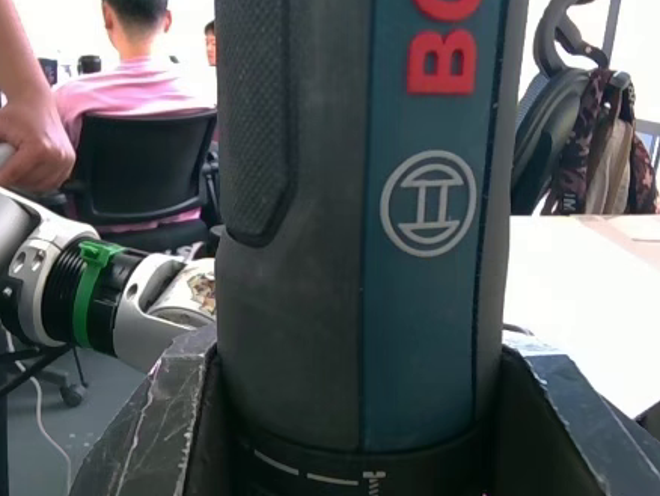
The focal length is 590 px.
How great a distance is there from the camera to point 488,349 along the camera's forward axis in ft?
0.237

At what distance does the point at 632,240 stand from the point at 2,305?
1.977ft

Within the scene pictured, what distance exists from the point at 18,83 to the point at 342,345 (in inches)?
25.94

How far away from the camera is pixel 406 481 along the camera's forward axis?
2.83 inches

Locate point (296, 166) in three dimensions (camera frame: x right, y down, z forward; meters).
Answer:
(-0.004, -0.009, 0.064)

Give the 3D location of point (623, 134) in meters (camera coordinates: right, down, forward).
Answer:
(0.467, -0.180, 0.957)

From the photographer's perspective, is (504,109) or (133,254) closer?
(504,109)

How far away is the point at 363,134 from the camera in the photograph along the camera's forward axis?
0.062 metres

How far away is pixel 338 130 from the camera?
6.2 cm

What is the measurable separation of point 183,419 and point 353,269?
2.5 cm

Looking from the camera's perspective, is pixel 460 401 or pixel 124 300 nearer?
pixel 460 401

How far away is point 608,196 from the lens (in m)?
0.957

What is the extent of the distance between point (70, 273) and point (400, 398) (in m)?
0.237

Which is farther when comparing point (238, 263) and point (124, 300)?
point (124, 300)

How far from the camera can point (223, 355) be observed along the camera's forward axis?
3.01 inches

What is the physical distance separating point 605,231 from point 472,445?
658 millimetres

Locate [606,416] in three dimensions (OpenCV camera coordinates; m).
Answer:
(0.031, 0.019, 0.066)

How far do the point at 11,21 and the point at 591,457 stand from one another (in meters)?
0.718

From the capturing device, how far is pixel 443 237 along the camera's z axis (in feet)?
0.212

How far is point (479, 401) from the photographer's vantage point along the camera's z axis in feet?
0.242

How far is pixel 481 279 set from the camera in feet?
0.223
